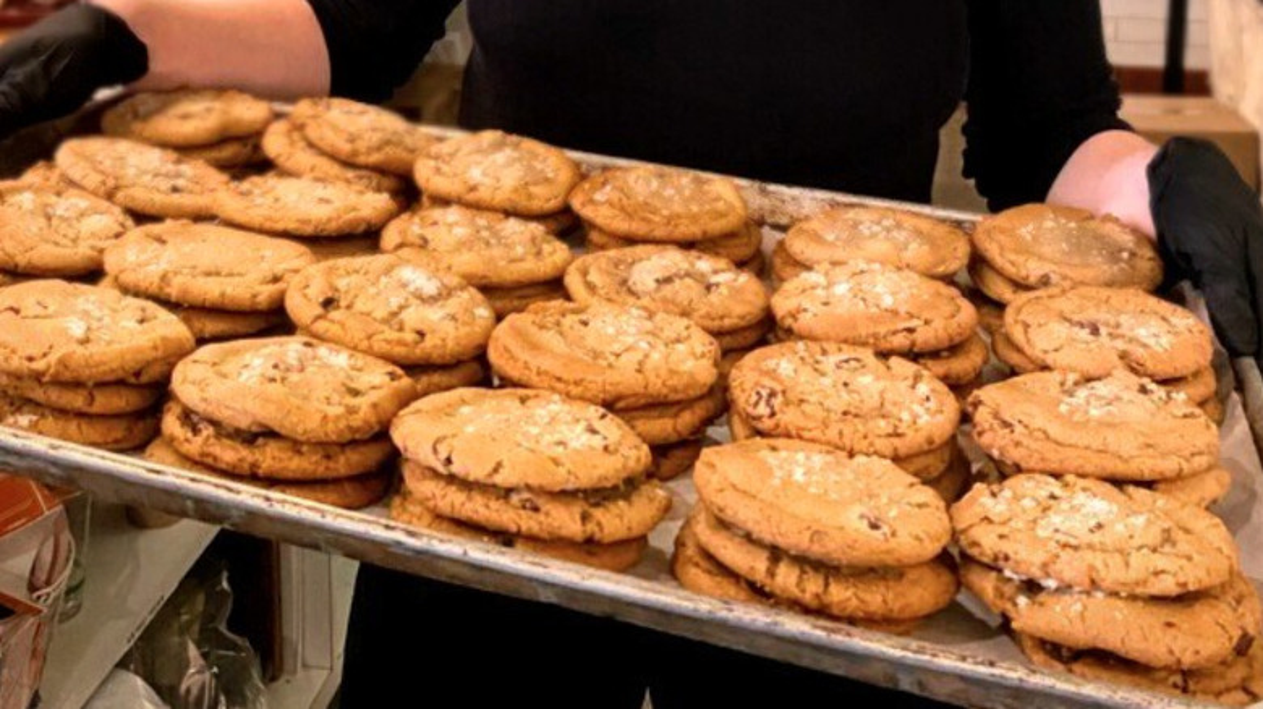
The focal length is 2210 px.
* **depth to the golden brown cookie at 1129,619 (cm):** 75.5
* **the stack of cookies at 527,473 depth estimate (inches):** 30.6
